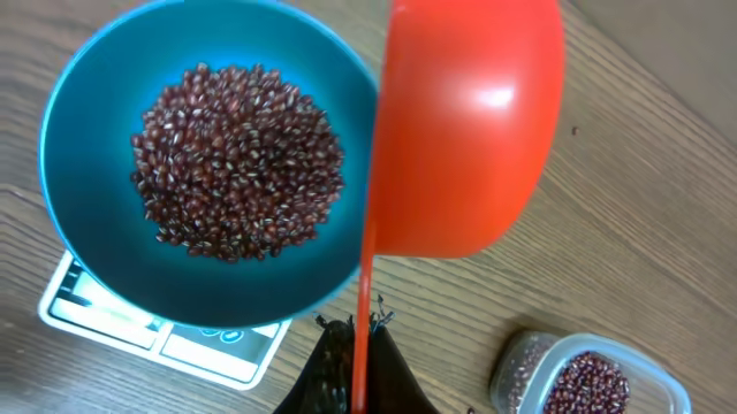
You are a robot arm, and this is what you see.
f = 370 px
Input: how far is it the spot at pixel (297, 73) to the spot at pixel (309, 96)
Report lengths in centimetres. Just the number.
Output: 1.5
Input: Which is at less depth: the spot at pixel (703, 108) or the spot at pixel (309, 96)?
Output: spot at pixel (309, 96)
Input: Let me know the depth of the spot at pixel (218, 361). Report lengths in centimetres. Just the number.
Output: 26.6
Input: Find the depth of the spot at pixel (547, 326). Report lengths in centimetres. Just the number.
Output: 35.8
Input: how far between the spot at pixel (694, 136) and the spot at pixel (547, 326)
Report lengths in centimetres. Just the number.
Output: 26.5
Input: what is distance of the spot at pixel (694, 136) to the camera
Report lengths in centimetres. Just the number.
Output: 39.9
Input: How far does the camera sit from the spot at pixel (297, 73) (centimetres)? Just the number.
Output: 23.2
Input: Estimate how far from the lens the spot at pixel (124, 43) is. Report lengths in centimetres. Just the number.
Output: 17.7
